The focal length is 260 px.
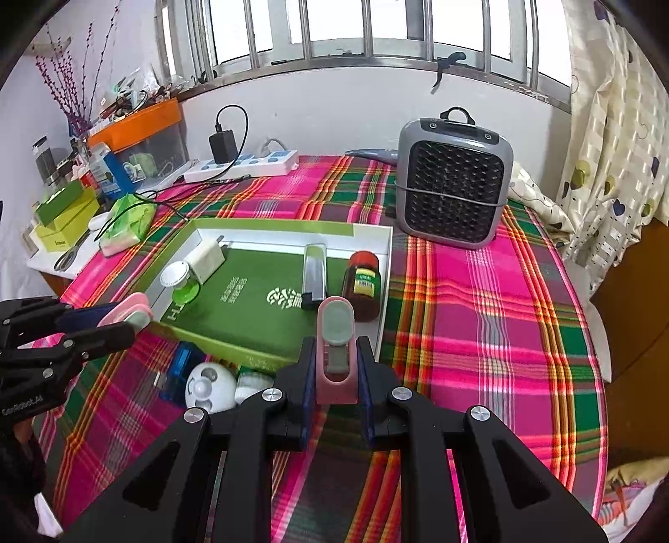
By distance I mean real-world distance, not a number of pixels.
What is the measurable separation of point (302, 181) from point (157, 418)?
0.39 meters

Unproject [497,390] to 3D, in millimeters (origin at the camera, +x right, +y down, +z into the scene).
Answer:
(124, 83, 151)

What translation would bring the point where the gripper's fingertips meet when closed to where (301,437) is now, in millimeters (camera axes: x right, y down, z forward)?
(-11, 12, -61)

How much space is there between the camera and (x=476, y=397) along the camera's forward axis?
0.495ft

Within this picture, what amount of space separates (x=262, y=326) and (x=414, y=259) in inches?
6.40

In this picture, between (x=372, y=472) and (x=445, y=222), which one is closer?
(x=372, y=472)

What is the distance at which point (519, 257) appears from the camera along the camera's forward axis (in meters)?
0.25

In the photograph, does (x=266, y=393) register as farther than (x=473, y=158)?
No

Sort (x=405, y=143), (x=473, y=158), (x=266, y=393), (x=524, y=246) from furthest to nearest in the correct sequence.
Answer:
(x=524, y=246), (x=405, y=143), (x=473, y=158), (x=266, y=393)

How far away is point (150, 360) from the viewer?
7.39 inches

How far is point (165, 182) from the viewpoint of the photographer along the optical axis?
1.745 feet

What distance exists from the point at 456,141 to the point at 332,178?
0.25 m

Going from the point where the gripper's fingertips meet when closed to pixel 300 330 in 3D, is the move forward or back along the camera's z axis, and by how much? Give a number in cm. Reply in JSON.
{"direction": "forward", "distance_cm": 7.5}

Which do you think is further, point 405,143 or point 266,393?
point 405,143

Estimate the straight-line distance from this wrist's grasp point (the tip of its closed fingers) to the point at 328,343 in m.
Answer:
0.02

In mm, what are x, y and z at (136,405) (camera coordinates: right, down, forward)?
(-171, 109, 156)

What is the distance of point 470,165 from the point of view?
0.19 m

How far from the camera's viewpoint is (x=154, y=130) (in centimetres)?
44.4

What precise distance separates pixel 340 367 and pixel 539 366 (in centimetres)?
18.0

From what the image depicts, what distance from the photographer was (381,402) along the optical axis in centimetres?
7.6

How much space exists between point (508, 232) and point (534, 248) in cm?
4.3

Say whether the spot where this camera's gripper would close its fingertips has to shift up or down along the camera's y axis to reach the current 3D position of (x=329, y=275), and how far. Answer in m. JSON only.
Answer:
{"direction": "up", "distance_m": 0.042}

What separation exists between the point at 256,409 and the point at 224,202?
1.242ft

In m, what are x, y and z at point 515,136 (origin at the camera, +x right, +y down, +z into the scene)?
(0.451, -0.355, 0.439)

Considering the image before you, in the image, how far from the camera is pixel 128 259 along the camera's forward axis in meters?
0.30

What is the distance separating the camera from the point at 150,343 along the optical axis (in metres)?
0.20

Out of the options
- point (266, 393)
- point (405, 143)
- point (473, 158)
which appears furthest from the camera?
point (405, 143)
